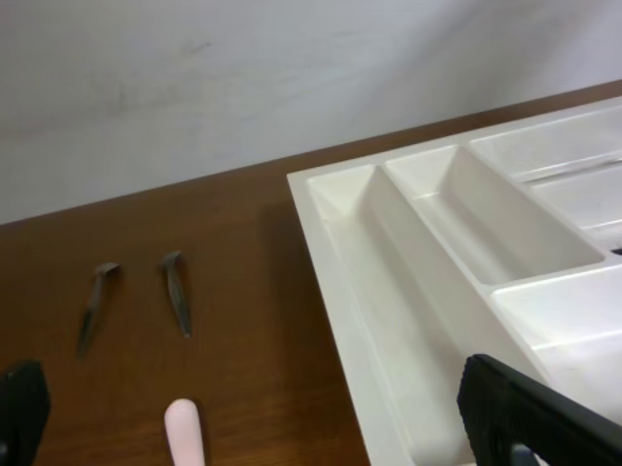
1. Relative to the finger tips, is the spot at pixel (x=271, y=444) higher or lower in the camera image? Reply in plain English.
In the camera image, the spot at pixel (x=271, y=444) appears lower than the finger tips.
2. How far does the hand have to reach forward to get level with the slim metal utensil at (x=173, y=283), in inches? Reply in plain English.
In the pointing direction, the distance still to close between the jaws and the slim metal utensil at (x=173, y=283) is 11.0 in.
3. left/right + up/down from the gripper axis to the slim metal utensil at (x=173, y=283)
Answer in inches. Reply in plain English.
Aligning the claw with the slim metal utensil at (x=173, y=283) in the tool frame takes 3.2 in to the left and 6.3 in down.
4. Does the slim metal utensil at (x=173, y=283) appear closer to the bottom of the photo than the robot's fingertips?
No.
